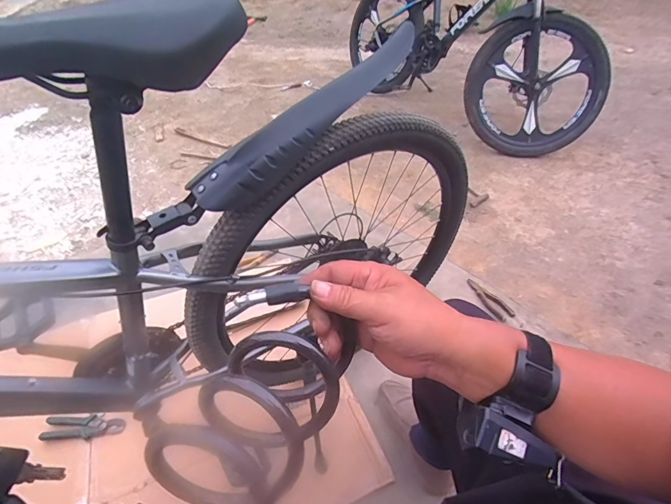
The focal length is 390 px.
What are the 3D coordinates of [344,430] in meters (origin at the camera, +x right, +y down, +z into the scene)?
(0.020, 0.393, 0.865)

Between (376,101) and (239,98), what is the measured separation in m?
0.763

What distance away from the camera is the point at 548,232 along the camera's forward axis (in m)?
1.282

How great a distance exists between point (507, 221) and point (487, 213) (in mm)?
77

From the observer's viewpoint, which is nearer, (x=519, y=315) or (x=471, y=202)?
(x=519, y=315)

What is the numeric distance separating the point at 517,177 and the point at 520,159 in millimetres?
106

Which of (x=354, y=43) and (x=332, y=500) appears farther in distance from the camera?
(x=354, y=43)

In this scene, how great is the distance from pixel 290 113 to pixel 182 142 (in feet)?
5.020

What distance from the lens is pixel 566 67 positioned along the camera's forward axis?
1.425 meters

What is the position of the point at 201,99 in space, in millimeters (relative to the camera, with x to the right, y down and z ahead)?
(-741, -847, 2177)

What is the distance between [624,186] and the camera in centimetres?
141.8

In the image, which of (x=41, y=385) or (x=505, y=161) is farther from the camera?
(x=505, y=161)

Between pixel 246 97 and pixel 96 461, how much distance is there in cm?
185.1

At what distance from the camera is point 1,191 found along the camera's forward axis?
163.8 cm

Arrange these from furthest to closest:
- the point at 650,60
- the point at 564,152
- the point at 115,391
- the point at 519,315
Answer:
the point at 650,60
the point at 564,152
the point at 519,315
the point at 115,391

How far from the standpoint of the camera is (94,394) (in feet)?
1.914

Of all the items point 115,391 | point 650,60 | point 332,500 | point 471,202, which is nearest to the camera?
point 115,391

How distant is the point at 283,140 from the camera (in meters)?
0.500

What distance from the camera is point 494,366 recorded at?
30.4 centimetres

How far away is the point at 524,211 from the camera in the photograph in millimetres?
1361

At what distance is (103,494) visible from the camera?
793 mm

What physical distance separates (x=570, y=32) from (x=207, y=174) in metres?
1.480

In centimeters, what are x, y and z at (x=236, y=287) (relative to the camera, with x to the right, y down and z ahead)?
(-14.2, 5.0, 56.1)
